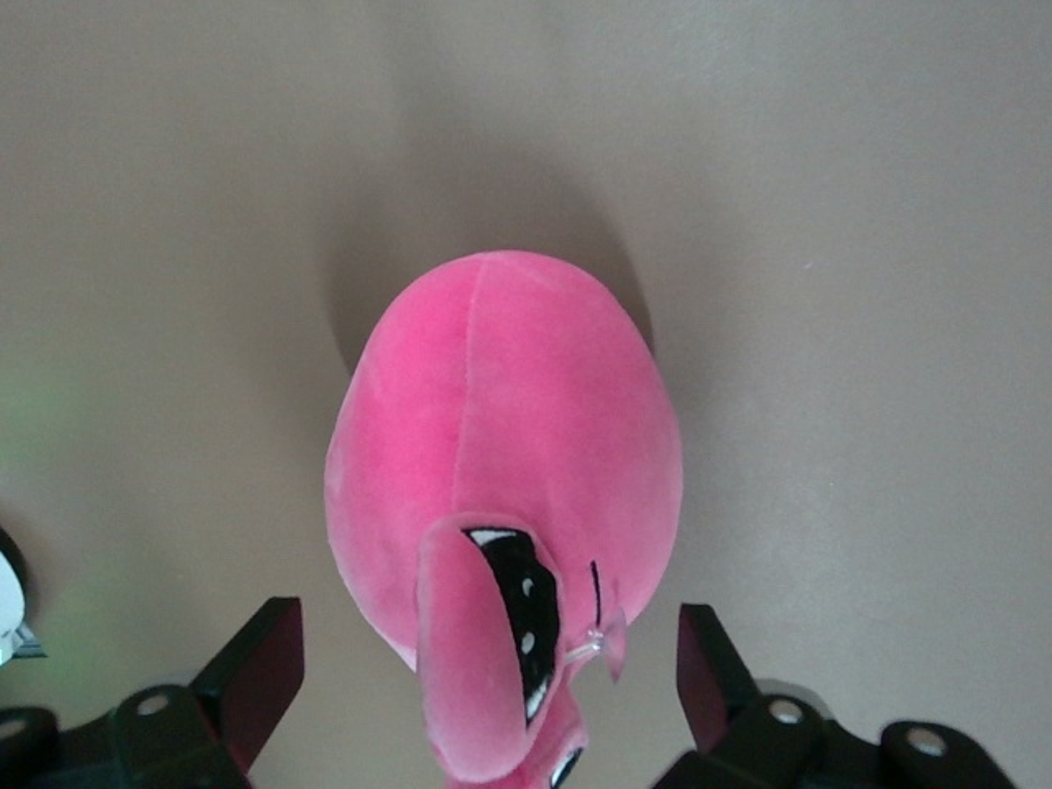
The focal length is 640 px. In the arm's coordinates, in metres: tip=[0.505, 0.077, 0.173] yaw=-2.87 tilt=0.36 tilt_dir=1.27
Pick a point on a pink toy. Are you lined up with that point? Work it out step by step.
Pink toy: at (502, 510)
Where the gripper would land: (490, 642)
Offset right in the image ≈ -0.004 m
Offset up in the image ≈ 0.021 m
Image right, in the arm's axes = (cos(yaw), sin(yaw)) = (cos(-2.87), sin(-2.87)) = (-0.963, -0.268)
Image up, in the arm's axes = (-sin(yaw), cos(yaw)) = (0.268, -0.963)
Move = offset right * image right + offset up * image up = -0.004 * (-0.963, -0.268) + 0.021 * (0.268, -0.963) = (0.009, -0.019) m
New position = tip + move = (0.505, 0.077) + (0.009, -0.019) = (0.514, 0.058) m
Length of the move = sqrt(0.009^2 + (-0.019)^2) = 0.021 m
Lined up (within 0.02 m)? 0.021 >= 0.02, so no
